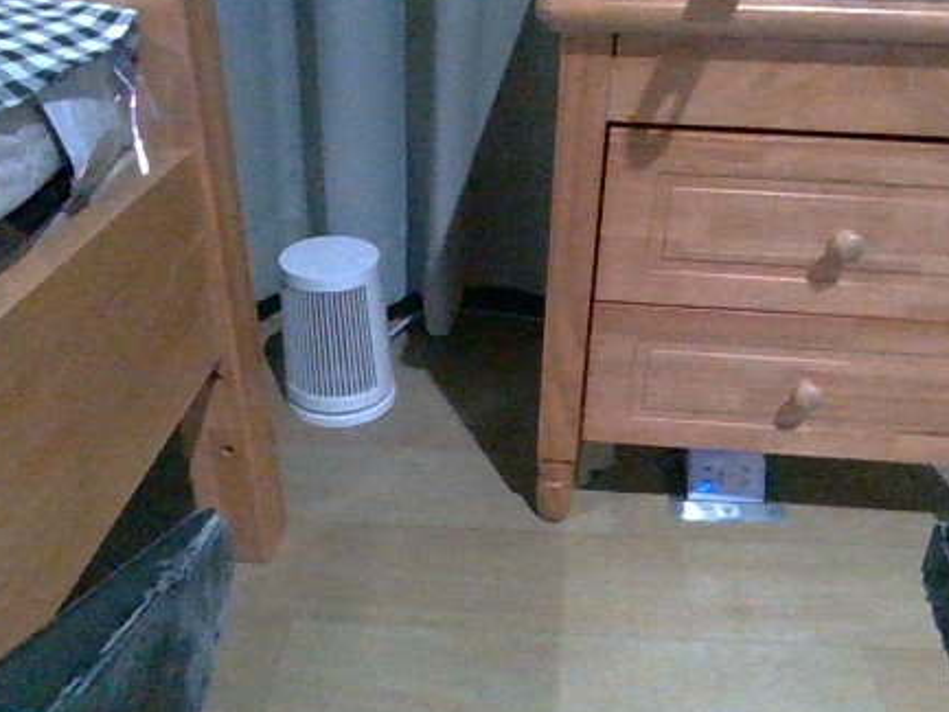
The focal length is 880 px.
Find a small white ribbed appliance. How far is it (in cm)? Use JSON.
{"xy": [340, 384], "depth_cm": 98.3}
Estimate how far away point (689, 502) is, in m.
0.916
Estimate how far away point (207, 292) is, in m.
0.627
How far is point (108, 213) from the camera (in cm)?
49.6
